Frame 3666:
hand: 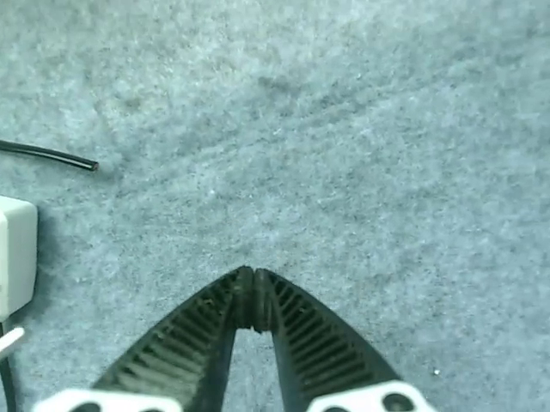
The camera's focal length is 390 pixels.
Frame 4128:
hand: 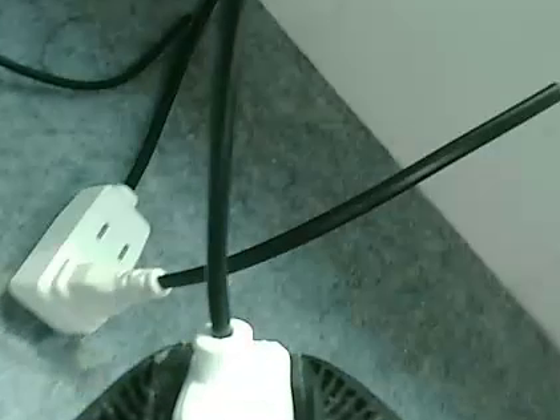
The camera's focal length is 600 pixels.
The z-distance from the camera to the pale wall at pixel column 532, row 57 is 0.29 meters.
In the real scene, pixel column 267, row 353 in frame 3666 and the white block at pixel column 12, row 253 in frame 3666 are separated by 0.11 meters, point to point.
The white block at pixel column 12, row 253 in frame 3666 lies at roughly 0.16 meters from the camera.
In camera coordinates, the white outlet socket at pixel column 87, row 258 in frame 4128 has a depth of 0.23 meters.
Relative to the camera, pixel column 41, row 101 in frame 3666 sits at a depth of 0.17 meters.
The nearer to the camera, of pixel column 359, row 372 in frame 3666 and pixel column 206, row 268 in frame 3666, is pixel column 359, row 372 in frame 3666.
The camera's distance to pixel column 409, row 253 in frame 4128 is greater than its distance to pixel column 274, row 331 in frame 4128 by 0.08 meters.
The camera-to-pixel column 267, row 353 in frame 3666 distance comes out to 0.17 meters.
